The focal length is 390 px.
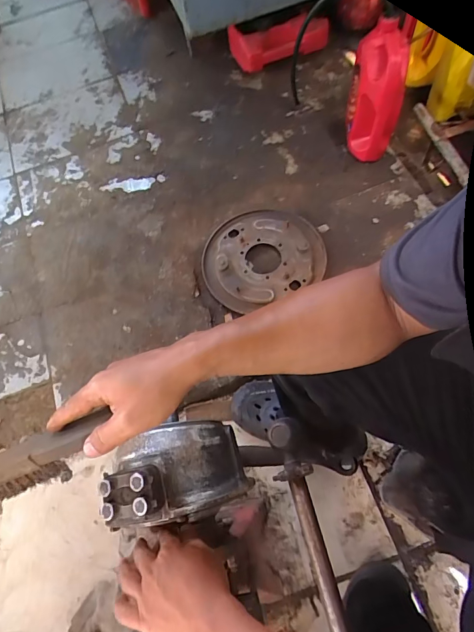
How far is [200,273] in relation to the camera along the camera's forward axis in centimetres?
94.9

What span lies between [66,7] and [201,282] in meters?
1.02

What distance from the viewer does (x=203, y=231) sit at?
1.00 metres

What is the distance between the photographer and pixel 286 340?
1.187 ft

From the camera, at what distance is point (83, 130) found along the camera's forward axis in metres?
1.18

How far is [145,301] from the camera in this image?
0.96m

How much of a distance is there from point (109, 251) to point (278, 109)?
58.0 cm

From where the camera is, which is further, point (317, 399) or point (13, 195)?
point (13, 195)

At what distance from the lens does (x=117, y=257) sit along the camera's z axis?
1.02 m

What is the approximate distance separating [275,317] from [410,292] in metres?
0.12

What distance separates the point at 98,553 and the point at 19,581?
0.17 m

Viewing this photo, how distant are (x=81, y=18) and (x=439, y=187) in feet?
3.92

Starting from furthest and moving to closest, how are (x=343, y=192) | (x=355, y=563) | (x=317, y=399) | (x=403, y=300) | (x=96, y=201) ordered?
1. (x=96, y=201)
2. (x=343, y=192)
3. (x=355, y=563)
4. (x=317, y=399)
5. (x=403, y=300)

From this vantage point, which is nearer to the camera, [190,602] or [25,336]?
[190,602]

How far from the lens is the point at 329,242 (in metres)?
0.91

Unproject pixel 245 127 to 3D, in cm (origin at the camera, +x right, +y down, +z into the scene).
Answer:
(2.1, -50.0, 102.6)

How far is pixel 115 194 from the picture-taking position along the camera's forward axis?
108.9 centimetres

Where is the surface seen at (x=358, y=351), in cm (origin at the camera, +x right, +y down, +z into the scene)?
(11.6, 3.3, 37.1)

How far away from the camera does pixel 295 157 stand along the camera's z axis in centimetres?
99.1

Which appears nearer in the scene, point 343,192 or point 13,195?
point 343,192

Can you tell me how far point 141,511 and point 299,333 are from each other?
0.847 ft

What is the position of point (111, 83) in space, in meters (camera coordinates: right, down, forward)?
(-0.390, -0.722, 1.205)

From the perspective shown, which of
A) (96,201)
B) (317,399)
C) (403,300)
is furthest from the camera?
(96,201)
